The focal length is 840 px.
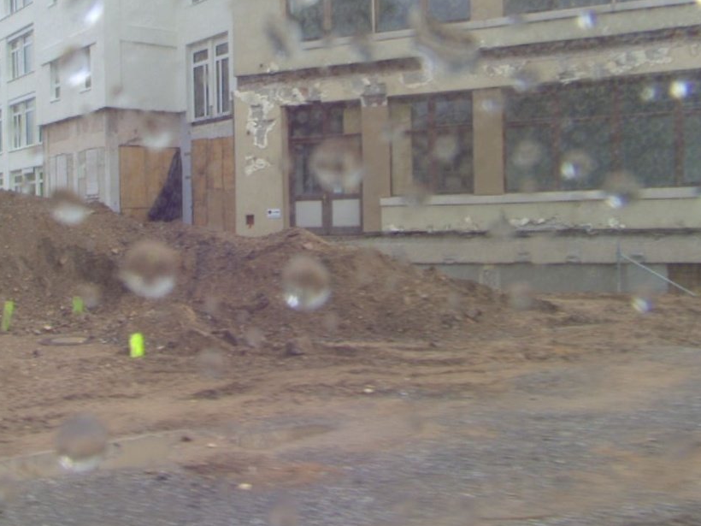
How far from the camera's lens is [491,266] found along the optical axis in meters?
22.1

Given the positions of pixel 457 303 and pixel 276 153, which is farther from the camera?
pixel 276 153

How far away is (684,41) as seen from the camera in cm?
2058

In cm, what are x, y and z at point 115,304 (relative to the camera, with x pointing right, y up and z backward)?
(-370, -64, -1292)

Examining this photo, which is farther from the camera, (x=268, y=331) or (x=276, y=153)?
(x=276, y=153)

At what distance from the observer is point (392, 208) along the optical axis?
22.7m

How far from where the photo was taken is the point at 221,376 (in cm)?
825

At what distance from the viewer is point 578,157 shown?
32873mm

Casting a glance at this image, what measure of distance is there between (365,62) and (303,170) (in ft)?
21.2

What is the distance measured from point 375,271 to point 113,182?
23.5 m

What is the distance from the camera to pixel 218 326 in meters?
11.7

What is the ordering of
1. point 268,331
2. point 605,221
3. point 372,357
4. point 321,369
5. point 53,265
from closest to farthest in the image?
point 321,369, point 372,357, point 268,331, point 53,265, point 605,221

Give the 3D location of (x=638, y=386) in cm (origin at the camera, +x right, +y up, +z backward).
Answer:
(268, -111, -854)

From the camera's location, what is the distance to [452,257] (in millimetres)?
22345

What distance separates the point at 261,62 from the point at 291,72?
992mm

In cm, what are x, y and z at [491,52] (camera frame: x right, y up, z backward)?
(349, 510, -2182)

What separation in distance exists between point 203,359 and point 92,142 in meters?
27.6

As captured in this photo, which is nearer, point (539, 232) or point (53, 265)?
point (53, 265)

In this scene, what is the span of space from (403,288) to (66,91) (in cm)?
2810

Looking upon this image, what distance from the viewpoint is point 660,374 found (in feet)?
29.7

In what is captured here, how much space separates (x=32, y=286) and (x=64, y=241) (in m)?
1.10

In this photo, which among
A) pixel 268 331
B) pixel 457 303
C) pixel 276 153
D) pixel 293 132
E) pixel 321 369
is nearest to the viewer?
pixel 321 369

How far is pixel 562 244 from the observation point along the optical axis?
2153 cm
